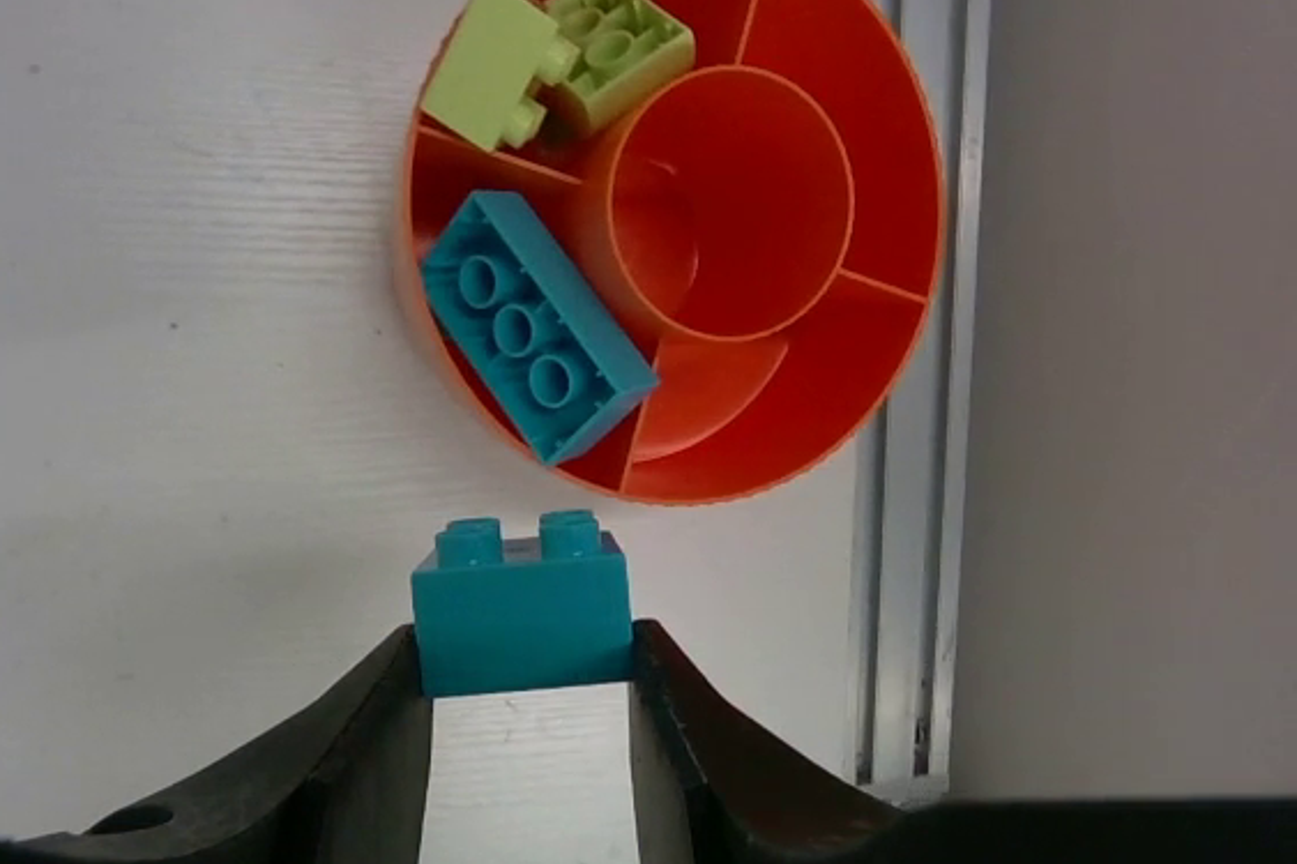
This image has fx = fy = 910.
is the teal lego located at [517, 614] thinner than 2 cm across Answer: no
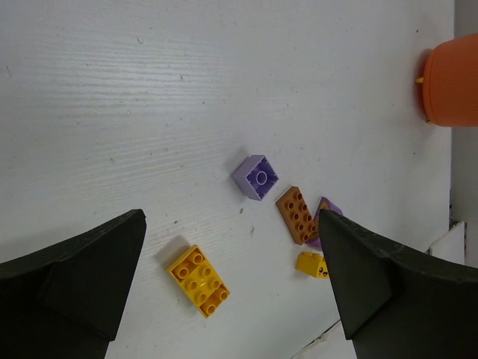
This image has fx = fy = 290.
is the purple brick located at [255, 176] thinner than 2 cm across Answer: no
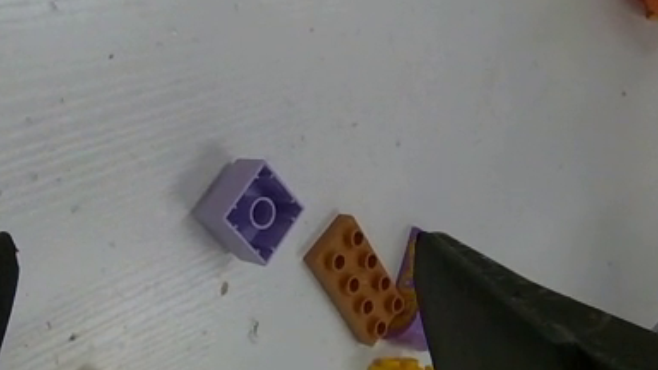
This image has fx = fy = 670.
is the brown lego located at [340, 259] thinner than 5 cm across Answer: yes
